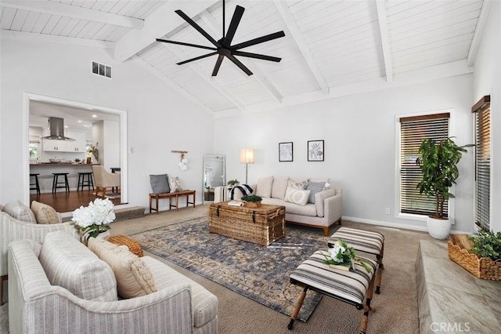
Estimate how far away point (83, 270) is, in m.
0.97
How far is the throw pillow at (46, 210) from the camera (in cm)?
233.9
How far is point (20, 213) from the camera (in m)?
2.21
